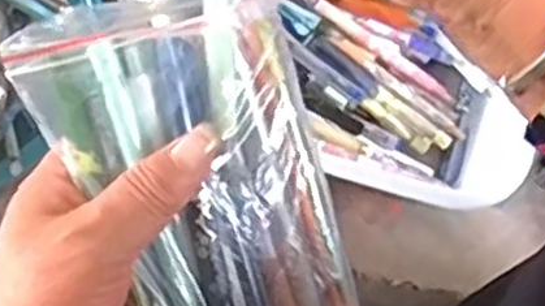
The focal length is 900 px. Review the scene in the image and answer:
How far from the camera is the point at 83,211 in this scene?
29.8cm

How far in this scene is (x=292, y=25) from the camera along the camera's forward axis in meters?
0.642

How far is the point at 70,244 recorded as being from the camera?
291mm

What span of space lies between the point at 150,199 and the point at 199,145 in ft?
0.085

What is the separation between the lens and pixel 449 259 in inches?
25.69

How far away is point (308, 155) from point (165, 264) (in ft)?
0.229

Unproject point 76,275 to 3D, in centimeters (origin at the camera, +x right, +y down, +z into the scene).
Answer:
(-6.4, 4.0, 29.0)

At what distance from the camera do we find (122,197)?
30.0 cm

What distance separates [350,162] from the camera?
59.8 cm

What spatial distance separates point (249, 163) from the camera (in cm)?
34.2

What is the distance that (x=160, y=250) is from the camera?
32.5 cm

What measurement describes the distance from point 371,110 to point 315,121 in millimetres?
52

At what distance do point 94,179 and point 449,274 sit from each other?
388mm

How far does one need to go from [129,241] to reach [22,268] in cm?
3.6

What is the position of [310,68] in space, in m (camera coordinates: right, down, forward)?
(0.026, -0.059, 0.643)

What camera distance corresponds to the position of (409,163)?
643mm

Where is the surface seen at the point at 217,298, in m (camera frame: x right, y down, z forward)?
(-0.020, 0.053, 0.328)
